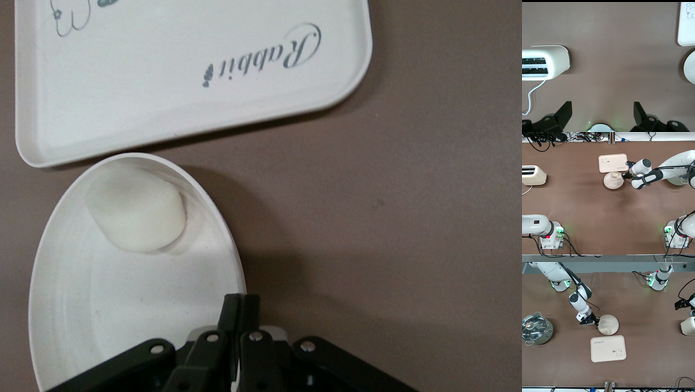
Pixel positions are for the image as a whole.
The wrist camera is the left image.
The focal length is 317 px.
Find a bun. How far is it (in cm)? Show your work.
Position in the image: (136, 215)
Opposite edges: (114, 167), (160, 247)
Size in pixels = sqrt((160 - 114)^2 + (247 - 167)^2) = 92 px
True size ≈ 6.0 cm
Distance = focal length * true size / size in pixels = 317 * 6.0 / 92 = 20.7 cm
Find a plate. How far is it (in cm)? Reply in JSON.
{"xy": [99, 302], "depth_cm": 22.7}
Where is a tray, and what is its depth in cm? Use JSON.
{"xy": [187, 74], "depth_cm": 22.8}
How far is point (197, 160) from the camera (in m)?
0.223
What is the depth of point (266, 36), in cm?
20.8
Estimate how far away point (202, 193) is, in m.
0.182
